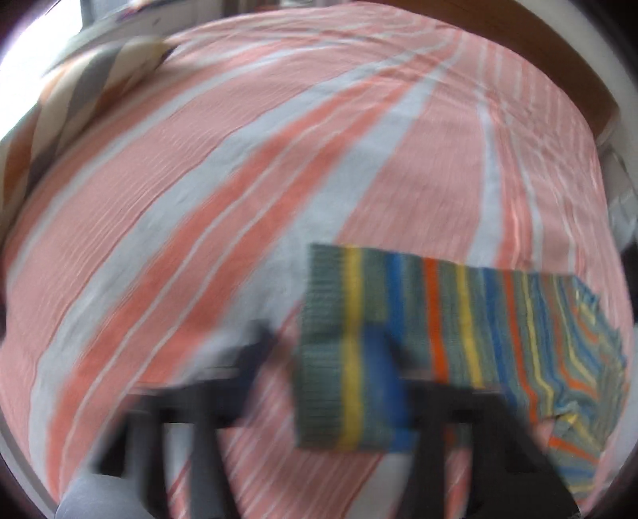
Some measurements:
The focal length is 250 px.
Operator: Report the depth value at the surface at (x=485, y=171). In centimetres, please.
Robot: 18 centimetres
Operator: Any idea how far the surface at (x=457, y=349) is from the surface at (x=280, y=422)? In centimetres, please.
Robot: 10 centimetres
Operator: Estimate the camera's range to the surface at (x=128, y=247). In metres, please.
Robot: 0.10 metres
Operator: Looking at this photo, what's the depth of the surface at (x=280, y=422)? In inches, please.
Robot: 3 inches
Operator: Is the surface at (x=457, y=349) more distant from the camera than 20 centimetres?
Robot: no
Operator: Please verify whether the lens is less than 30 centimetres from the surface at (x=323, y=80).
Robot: yes
